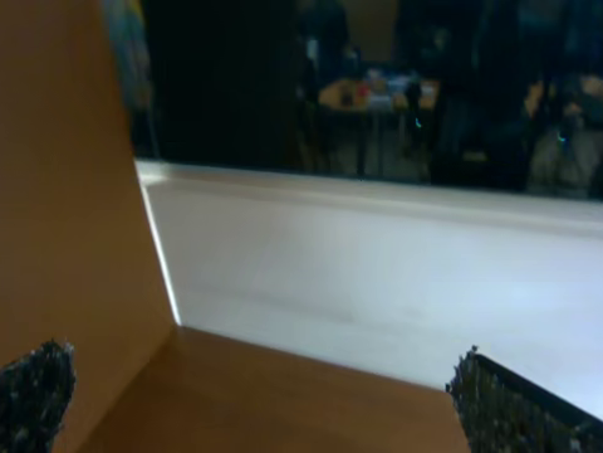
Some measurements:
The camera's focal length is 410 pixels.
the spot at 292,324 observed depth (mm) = 841
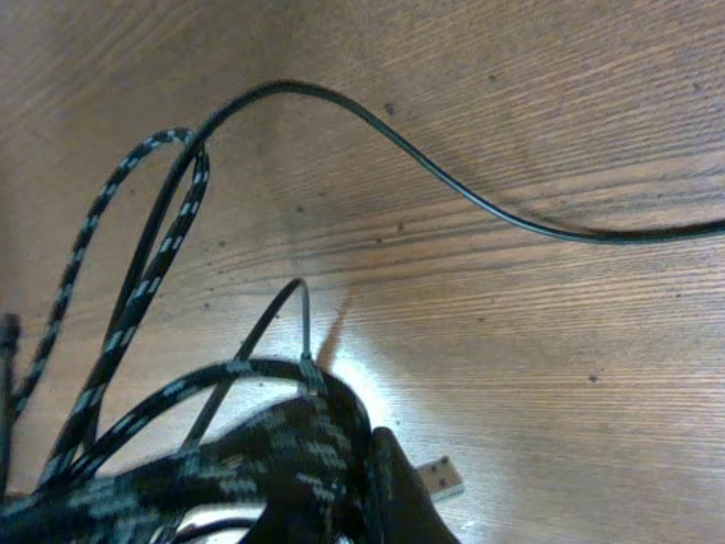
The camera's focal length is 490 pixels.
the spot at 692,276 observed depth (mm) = 197
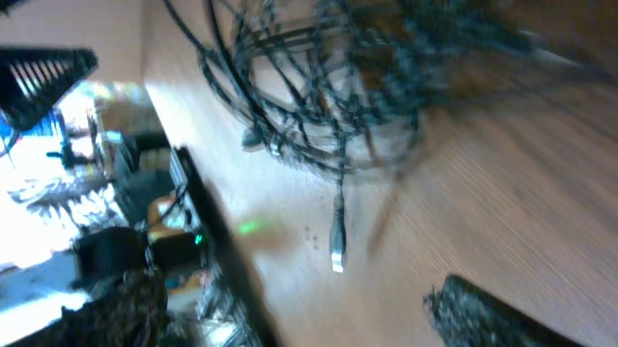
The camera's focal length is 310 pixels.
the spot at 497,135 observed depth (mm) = 163
